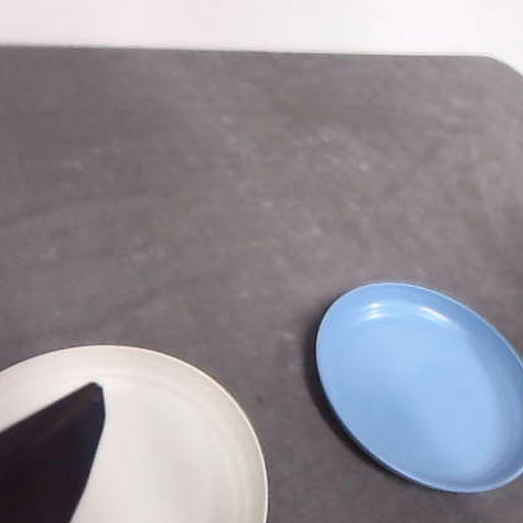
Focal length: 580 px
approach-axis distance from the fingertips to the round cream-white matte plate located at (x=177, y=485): 0.200 m
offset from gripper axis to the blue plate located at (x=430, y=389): right 0.093 m, down 0.212 m
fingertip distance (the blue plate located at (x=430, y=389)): 0.399 m
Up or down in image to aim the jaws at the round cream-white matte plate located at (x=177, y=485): down
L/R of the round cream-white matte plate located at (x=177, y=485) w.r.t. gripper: left
